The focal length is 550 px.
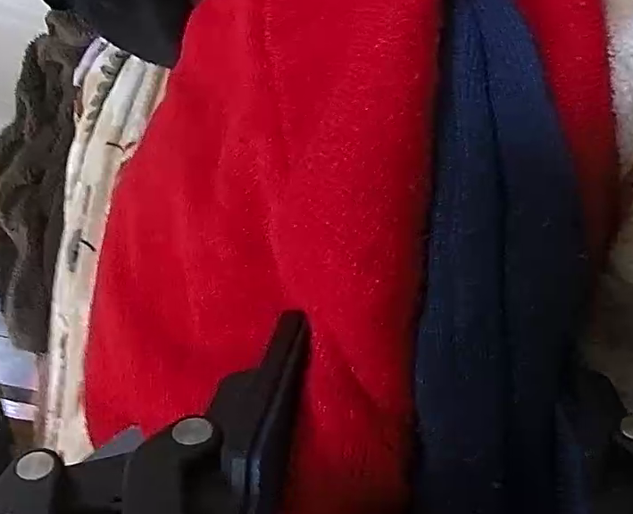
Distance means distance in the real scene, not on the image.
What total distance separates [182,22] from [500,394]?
1.103 feet

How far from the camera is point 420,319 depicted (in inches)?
3.34

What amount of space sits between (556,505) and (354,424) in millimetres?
35

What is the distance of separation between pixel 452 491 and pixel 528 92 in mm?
71

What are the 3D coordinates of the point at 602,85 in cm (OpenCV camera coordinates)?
(5.6, -3.3, 9.4)

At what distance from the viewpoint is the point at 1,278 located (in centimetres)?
79.1

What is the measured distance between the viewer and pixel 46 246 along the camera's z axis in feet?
2.390

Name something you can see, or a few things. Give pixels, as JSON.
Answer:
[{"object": "navy band", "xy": [497, 154]}, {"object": "red garment", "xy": [292, 128]}]

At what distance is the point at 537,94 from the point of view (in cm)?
9.1

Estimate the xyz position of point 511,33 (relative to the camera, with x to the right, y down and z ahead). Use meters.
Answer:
(0.037, -0.043, 0.096)

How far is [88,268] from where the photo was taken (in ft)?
1.745

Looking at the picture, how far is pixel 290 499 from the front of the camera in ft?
0.279

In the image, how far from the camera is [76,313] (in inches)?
21.73

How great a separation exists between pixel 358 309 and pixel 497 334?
2.2 cm

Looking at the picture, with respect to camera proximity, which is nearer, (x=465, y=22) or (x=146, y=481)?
(x=146, y=481)

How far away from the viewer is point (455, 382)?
0.262 ft

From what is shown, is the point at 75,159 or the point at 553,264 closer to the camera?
the point at 553,264

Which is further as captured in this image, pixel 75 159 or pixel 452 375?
pixel 75 159
